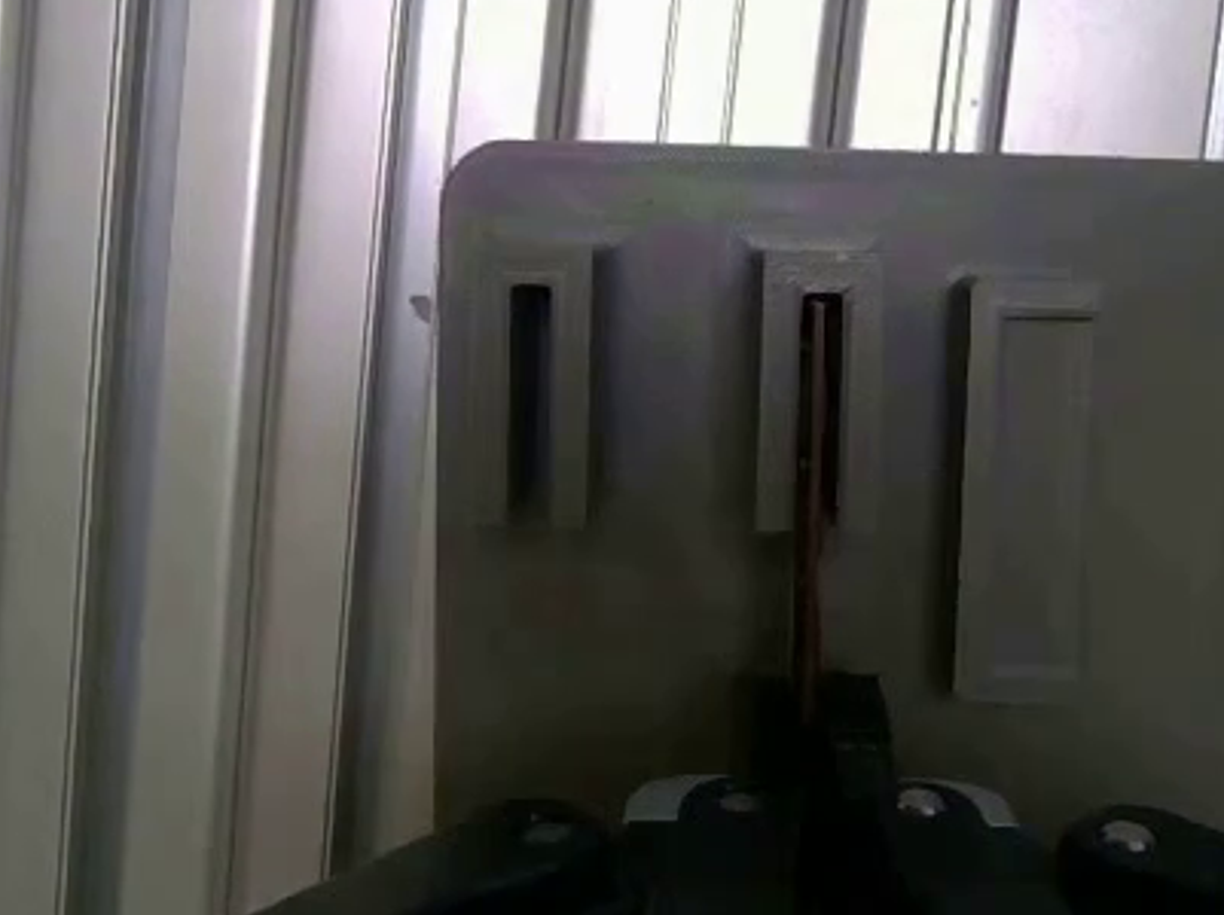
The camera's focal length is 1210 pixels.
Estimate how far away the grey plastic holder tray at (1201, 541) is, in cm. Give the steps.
Physical size ≈ 9.6 cm
Opposite edges: (1052, 828), (1075, 161)
Size in pixels = √((1075 - 1052)² + (828 - 161)²) = 667 px
Distance from the camera = focal length · physical size / size in pixels = 1210 · 9.6 / 667 = 17.4 cm
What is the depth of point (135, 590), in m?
0.18
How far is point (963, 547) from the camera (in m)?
0.17
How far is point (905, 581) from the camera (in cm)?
17.0
